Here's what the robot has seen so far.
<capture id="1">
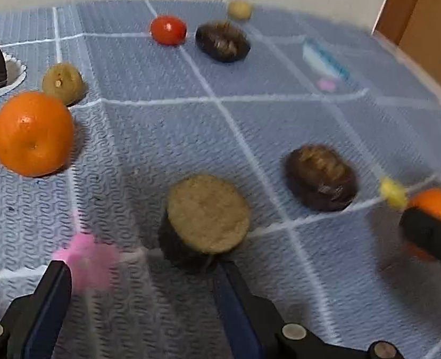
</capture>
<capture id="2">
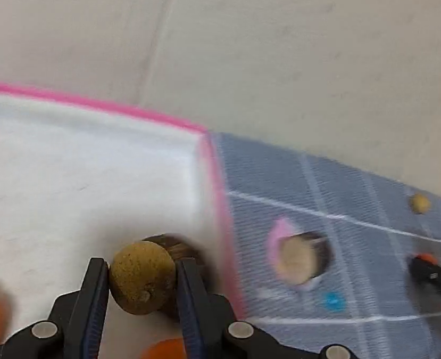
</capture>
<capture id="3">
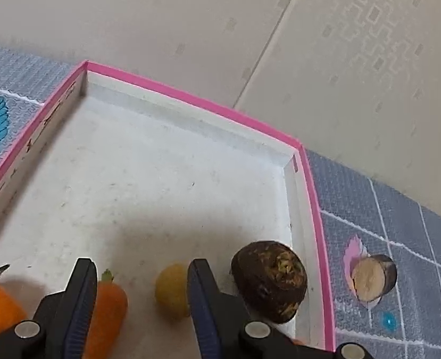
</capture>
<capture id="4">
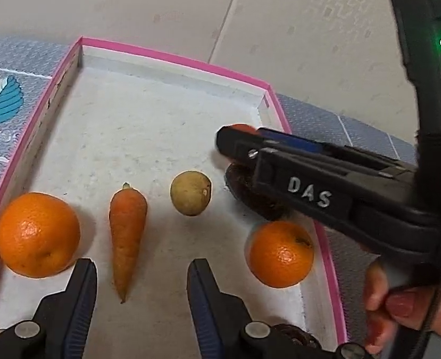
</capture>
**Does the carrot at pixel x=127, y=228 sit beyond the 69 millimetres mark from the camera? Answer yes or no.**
Yes

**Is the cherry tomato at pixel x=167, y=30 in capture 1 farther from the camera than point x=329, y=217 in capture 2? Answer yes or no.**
No

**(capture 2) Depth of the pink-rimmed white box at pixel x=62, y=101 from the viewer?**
Approximately 213 millimetres

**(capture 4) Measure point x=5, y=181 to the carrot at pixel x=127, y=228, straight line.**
Approximately 68 millimetres

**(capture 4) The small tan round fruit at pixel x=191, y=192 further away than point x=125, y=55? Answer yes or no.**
No

